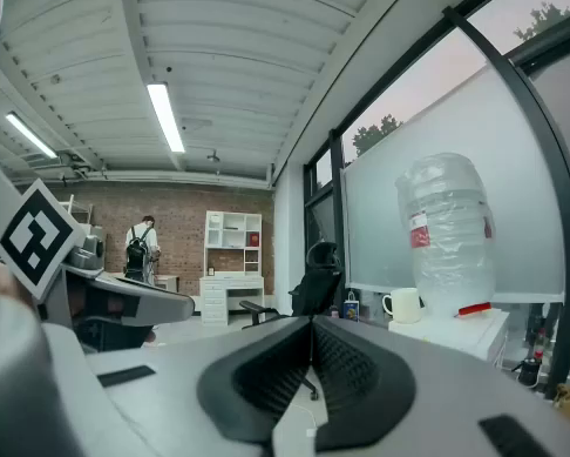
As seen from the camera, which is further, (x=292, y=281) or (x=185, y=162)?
(x=185, y=162)

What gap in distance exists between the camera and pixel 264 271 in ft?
10.45

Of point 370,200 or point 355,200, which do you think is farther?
point 355,200

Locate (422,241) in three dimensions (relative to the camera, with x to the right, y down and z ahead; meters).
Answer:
(0.361, 0.034, 0.381)

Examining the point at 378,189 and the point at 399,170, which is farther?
the point at 378,189

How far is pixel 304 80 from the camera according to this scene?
1.51 m

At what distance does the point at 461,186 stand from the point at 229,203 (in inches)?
130.82

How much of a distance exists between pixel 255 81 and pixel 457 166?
2010mm

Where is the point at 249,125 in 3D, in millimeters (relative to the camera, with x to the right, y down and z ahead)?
(-509, -1379, 2195)

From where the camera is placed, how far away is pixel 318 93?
152.1 cm

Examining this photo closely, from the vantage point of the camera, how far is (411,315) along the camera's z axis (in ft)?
1.22

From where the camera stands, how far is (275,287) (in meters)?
3.12

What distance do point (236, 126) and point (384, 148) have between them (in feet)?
6.33

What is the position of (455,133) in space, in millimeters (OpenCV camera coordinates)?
(903, -530, 624)

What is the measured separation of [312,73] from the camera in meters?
1.43

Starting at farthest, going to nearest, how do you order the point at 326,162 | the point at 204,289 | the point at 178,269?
the point at 178,269
the point at 204,289
the point at 326,162

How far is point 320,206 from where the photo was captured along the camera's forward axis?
7.484 ft

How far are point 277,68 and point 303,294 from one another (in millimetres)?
2000

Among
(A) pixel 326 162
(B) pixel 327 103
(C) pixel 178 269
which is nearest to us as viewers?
(B) pixel 327 103

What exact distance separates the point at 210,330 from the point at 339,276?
214.1 cm

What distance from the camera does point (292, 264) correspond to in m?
2.44

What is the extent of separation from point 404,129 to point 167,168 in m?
3.80

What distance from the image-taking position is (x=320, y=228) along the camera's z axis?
2.27 meters
